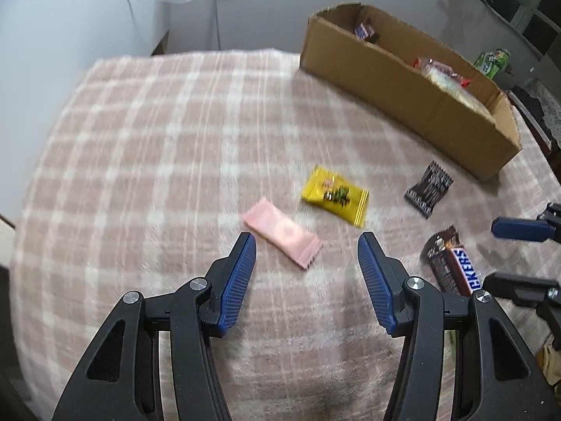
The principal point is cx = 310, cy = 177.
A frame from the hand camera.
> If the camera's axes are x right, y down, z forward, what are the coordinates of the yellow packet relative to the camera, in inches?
(0.5, 0.4, 6.4)
